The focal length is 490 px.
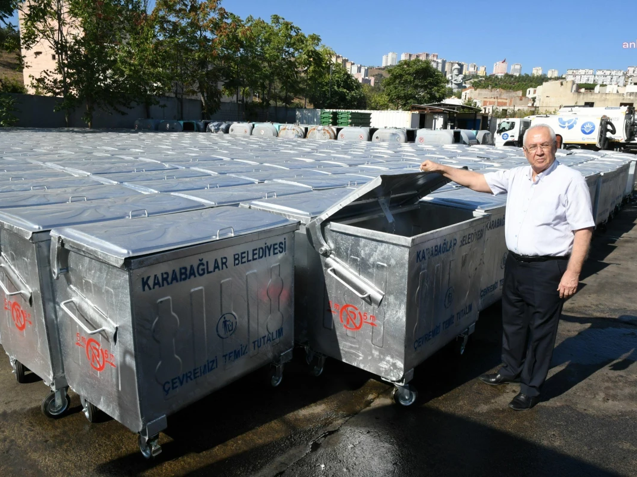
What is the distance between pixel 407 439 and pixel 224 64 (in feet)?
113

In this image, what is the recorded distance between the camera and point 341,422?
11.2 feet

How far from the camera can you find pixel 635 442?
10.6ft

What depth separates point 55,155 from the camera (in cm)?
868

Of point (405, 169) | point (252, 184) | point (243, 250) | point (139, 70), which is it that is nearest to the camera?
point (243, 250)

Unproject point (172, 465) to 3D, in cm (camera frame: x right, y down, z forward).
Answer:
(-86, 134, 292)

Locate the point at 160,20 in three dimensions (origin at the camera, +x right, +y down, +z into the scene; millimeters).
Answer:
(-9456, -13110, 29851)

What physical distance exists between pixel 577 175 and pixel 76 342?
3.38 meters

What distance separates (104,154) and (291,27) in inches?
1233

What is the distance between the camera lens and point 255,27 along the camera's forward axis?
3689 cm

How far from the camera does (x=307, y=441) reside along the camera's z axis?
10.5 ft

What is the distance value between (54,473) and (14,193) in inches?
101

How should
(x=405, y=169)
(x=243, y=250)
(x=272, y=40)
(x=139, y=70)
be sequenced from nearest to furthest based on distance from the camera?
(x=243, y=250) < (x=405, y=169) < (x=139, y=70) < (x=272, y=40)

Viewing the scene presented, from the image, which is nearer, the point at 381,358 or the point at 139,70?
the point at 381,358

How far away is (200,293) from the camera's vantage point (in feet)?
9.71

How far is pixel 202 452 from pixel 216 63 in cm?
3382

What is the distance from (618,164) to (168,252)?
465 inches

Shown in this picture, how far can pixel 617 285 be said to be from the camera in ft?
22.6

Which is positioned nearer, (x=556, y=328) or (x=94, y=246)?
(x=94, y=246)

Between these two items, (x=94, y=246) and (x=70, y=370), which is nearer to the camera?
(x=94, y=246)

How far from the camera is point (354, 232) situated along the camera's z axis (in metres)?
3.44

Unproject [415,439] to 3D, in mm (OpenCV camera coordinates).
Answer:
(637, 1326, 3224)

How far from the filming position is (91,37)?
26.7 meters
